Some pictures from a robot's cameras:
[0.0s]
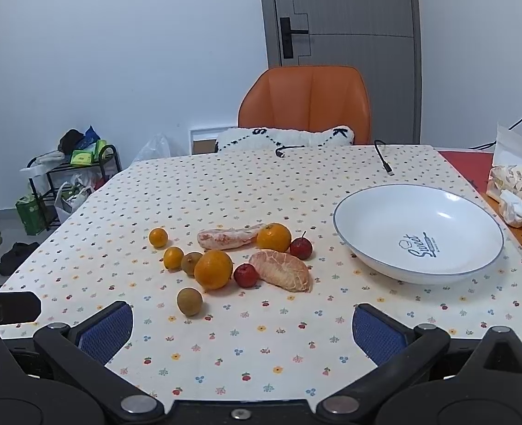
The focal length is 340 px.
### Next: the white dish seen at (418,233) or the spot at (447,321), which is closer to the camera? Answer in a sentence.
Between the white dish seen at (418,233) and the spot at (447,321), the one more in the foreground is the spot at (447,321).

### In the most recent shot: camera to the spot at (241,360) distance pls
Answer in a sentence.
The depth of the spot at (241,360) is 10.6 inches.

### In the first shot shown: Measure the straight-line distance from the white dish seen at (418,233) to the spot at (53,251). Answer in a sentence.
The spot at (53,251) lies at a distance from the white dish seen at (418,233) of about 20.2 inches.

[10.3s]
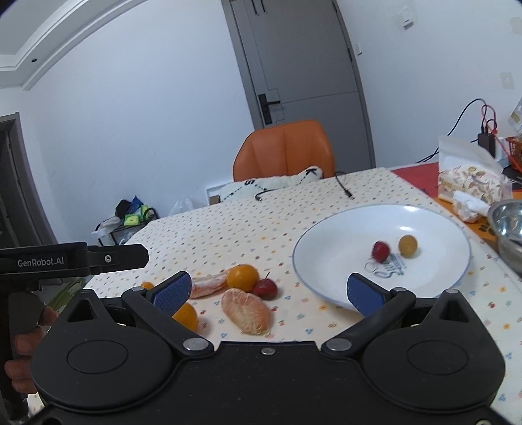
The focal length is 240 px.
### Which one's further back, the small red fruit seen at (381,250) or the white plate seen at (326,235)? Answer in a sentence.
Of the small red fruit seen at (381,250) and the white plate seen at (326,235), the one with the larger depth is the white plate.

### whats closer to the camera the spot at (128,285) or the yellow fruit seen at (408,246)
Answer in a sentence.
Measured from the camera, the closer of the spot at (128,285) and the yellow fruit seen at (408,246) is the yellow fruit seen at (408,246).

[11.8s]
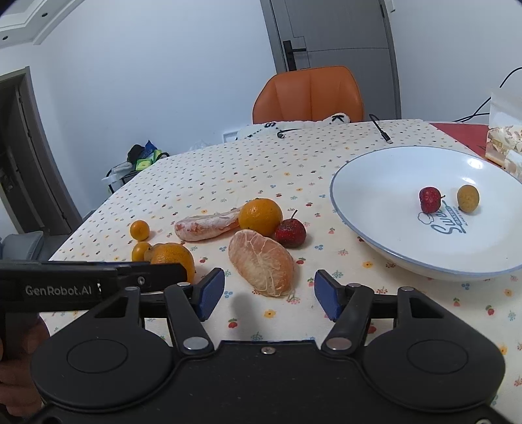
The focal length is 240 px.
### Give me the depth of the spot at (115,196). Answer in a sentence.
The photo places the spot at (115,196) at a depth of 18.0 inches.

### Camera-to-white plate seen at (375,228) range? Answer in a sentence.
The distance from the camera to the white plate seen at (375,228) is 7.7 inches.

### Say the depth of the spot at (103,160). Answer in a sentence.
From the viewpoint of this photo, the spot at (103,160) is 78.1 inches away.

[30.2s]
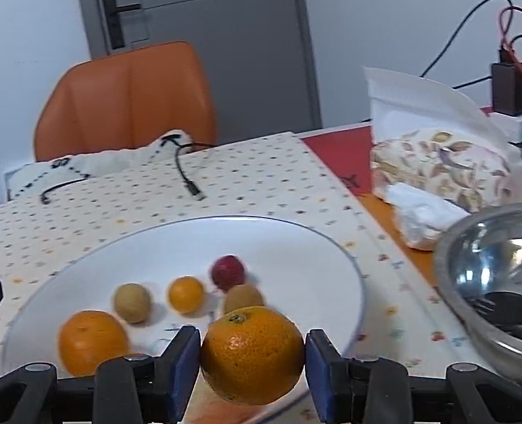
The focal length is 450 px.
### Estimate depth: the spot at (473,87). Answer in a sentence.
Relative to the camera, the spot at (473,87) sits at a depth of 35.5 inches.

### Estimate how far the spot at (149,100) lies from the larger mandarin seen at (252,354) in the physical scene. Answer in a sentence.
Measured in 3D, the distance from the larger mandarin seen at (252,354) to the spot at (149,100) is 38.9 inches.

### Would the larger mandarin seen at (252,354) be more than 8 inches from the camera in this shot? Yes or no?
No.

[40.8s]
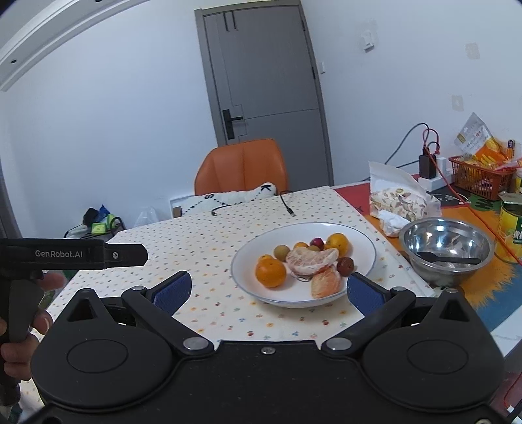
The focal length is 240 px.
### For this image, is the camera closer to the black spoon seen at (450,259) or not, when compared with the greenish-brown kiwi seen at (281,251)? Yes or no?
Yes.

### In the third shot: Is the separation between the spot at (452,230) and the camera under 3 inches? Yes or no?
No.

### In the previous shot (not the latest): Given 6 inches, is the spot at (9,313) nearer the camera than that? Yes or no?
No.

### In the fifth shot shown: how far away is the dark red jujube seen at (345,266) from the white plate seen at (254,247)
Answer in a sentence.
The Euclidean distance from the white plate seen at (254,247) to the dark red jujube seen at (345,266) measures 6.1 inches.

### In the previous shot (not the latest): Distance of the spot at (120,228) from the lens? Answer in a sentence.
Along the camera's viewing axis, the spot at (120,228) is 17.4 inches out.

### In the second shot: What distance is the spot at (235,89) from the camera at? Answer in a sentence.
Relative to the camera, the spot at (235,89) sits at a depth of 65.0 inches.

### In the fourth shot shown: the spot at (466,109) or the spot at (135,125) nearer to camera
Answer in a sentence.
Of the spot at (135,125) and the spot at (466,109), the one nearer the lens is the spot at (466,109).

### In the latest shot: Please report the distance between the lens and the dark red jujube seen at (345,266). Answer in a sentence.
Along the camera's viewing axis, the dark red jujube seen at (345,266) is 12.6 inches out.

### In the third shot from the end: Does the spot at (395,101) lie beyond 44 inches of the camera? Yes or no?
Yes.

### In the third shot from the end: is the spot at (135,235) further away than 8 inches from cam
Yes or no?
Yes.

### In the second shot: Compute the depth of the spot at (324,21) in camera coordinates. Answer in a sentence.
The depth at the spot at (324,21) is 55.7 inches.

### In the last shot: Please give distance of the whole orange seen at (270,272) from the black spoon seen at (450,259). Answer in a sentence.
As the crow flies, the whole orange seen at (270,272) to the black spoon seen at (450,259) is 10.5 inches.

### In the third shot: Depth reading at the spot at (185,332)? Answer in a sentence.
The depth at the spot at (185,332) is 2.4 inches.

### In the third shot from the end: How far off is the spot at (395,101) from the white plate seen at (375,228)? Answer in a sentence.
The distance from the white plate seen at (375,228) to the spot at (395,101) is 71.0 inches.

